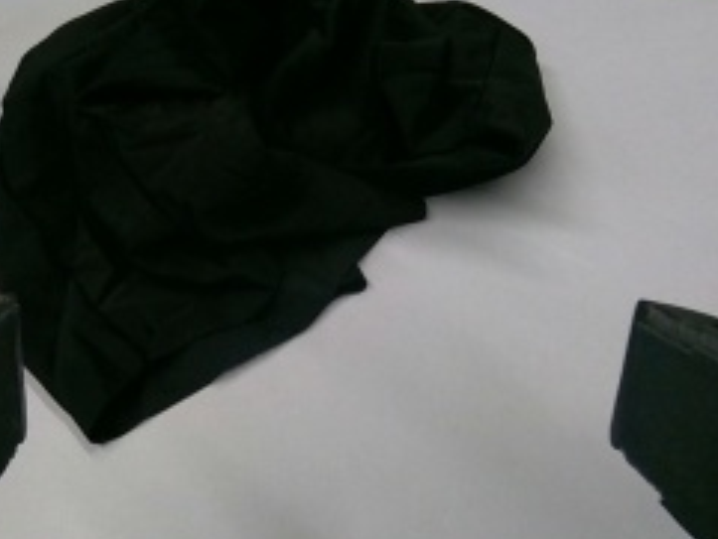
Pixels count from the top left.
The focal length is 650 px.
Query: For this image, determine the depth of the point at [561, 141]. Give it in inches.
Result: Approximately 10.8 inches
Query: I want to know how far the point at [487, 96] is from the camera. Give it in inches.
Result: Approximately 9.4 inches
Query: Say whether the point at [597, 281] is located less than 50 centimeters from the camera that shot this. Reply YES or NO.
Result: YES
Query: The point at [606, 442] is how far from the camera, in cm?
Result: Approximately 18.2 centimeters
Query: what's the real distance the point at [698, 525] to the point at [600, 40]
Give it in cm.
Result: Approximately 28.8 centimeters
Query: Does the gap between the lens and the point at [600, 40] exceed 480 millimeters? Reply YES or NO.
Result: NO
